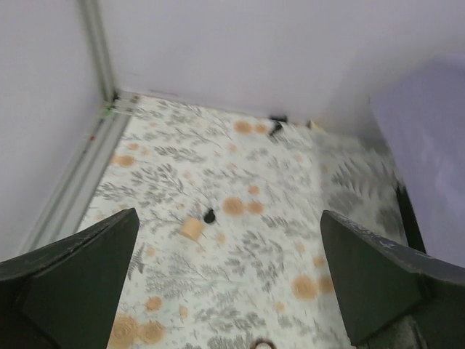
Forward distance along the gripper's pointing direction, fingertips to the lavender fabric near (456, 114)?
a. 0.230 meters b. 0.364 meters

a.

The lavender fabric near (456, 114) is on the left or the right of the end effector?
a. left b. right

b.

